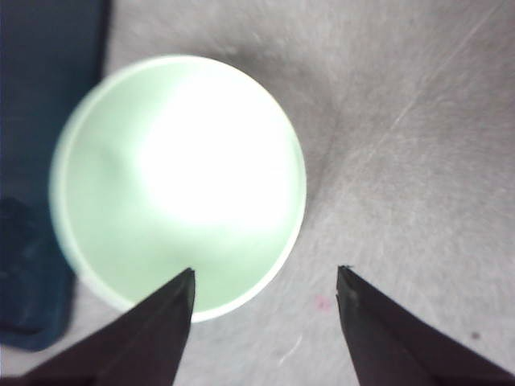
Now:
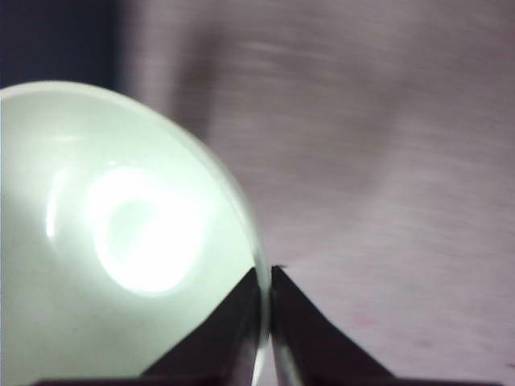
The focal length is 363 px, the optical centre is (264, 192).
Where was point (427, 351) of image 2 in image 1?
hidden
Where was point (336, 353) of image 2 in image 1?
on the gripper
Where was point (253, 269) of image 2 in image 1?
on the gripper
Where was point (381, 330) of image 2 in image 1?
[330, 308]
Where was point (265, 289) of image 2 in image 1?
on the gripper
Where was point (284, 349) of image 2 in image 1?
on the gripper
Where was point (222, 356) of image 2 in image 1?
on the gripper
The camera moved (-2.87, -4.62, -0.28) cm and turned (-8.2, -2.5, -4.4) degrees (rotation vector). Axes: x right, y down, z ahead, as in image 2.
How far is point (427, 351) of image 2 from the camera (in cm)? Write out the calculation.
Same point in image 1: hidden, so can't triangulate
Depth by eye ≈ 23.2 cm
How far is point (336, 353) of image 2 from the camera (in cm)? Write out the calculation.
Same point in image 1: it moves with the camera, so can't triangulate
Depth by eye ≈ 7.4 cm
